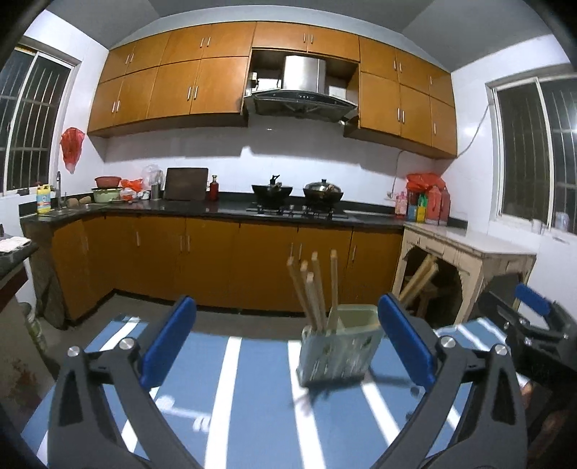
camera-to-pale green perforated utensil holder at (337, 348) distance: 0.3 metres.
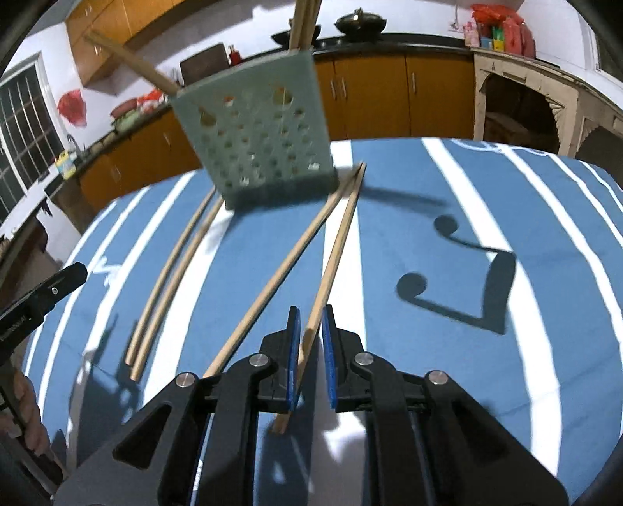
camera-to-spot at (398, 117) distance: 1.2 metres.
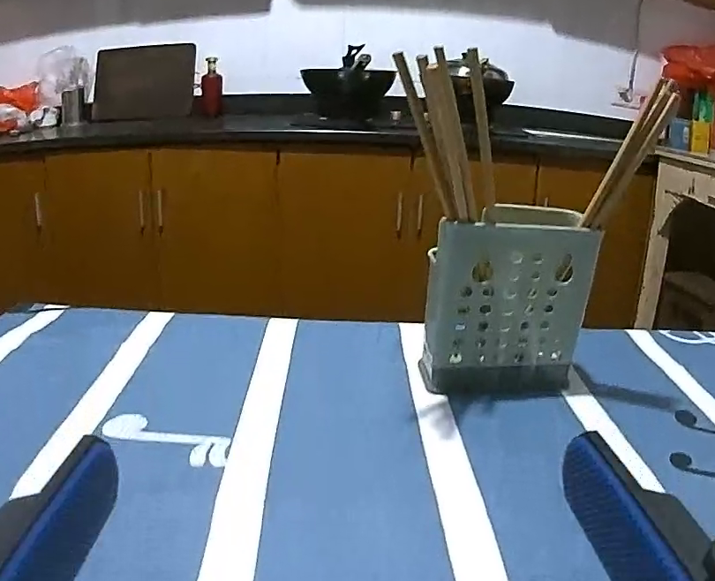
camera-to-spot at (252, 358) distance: 0.5 metres.
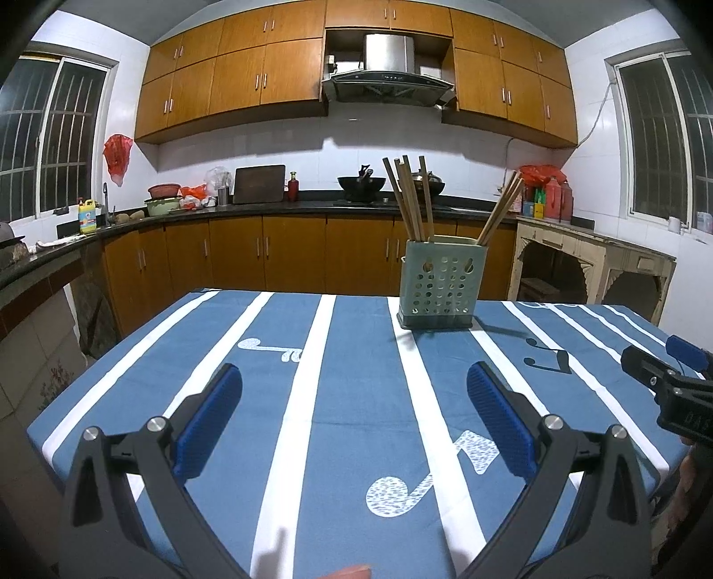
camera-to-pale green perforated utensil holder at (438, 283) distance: 0.4 metres.
